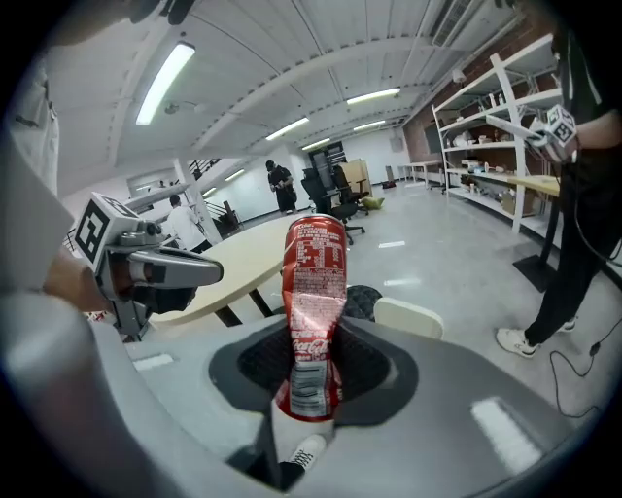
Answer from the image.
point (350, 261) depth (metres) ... 1.60
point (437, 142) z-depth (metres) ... 2.35
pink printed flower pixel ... Pink printed flower not visible
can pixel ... (314, 291)
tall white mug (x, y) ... Not in the image
